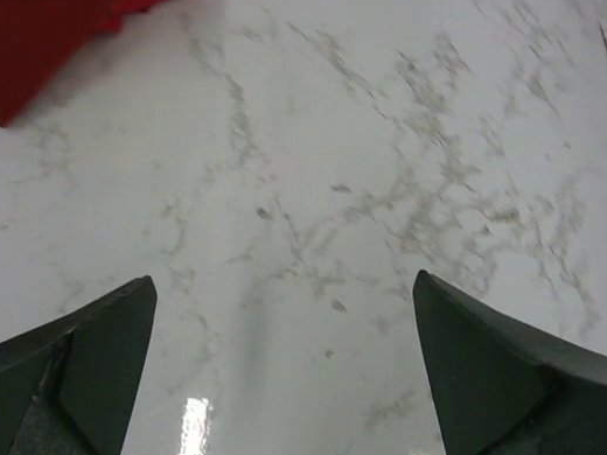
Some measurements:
Seen from the camera, the spot at pixel <402, 336> lies further off than the spot at pixel <70, 390> by about 22.1 cm.
The depth of the spot at pixel <12, 328> is 29.6 cm.
Looking through the camera, the spot at pixel <188, 394> is about 28.8 cm away.
Straight-line distance, the spot at pixel <188, 394> to the spot at pixel <402, 336>: 14.6 cm.
